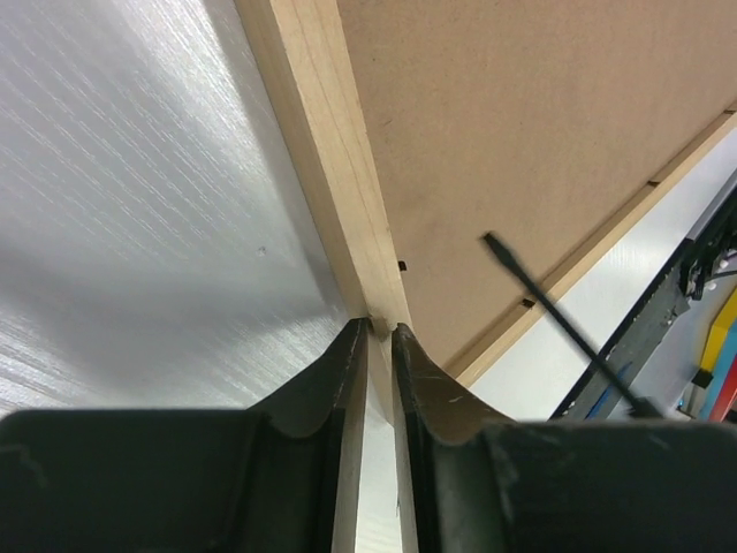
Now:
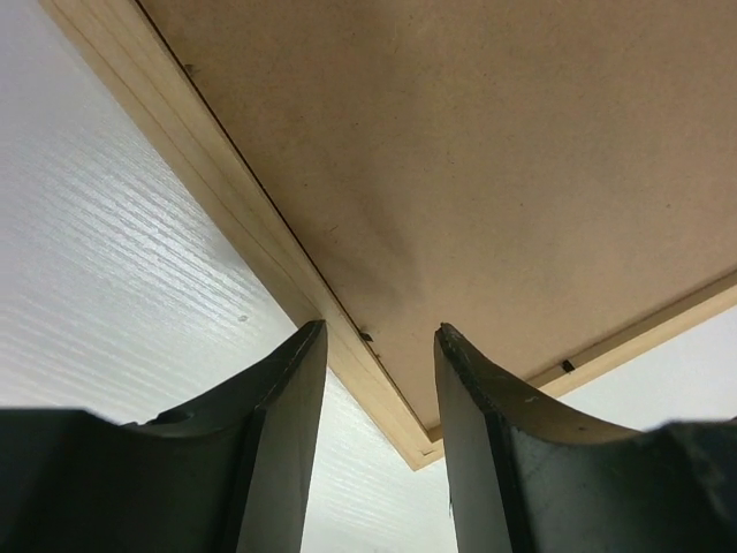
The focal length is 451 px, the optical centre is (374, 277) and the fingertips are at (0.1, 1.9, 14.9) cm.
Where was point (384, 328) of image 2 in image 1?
[414, 262]
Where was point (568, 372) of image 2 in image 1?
[530, 308]
